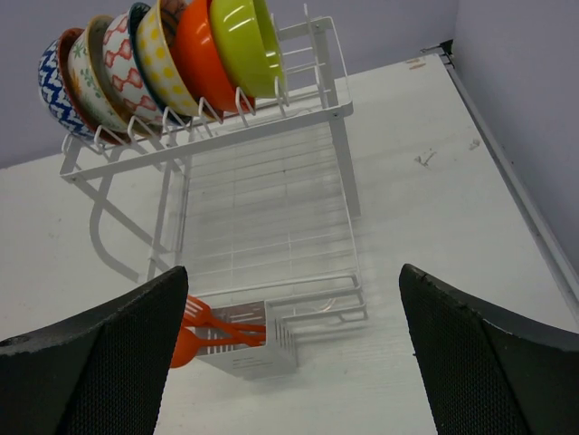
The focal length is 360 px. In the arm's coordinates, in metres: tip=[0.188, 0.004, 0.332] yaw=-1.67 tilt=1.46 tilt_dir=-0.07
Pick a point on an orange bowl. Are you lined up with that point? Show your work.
Orange bowl: at (195, 56)
Where the gripper would land, going straight down: (367, 385)
Offset right in the picture ≈ -0.093 m
Offset up in the picture ≈ 0.217 m
Picture right, in the arm's axes = (cos(yaw), sin(yaw)) = (cos(-1.67), sin(-1.67)) = (-0.099, -0.995)
Picture up, in the arm's axes = (-sin(yaw), cos(yaw)) = (0.995, -0.099)
Move = offset right * picture right + offset up * picture up = -0.093 * (-0.099, -0.995) + 0.217 * (0.995, -0.099) = (0.225, 0.071) m
Goal = tip + move = (0.188, 0.004) + (0.225, 0.071) = (0.413, 0.075) m
Length of the move = sqrt(0.225^2 + 0.071^2) = 0.236 m
Lined up (within 0.02 m)? 0.236 >= 0.02, so no
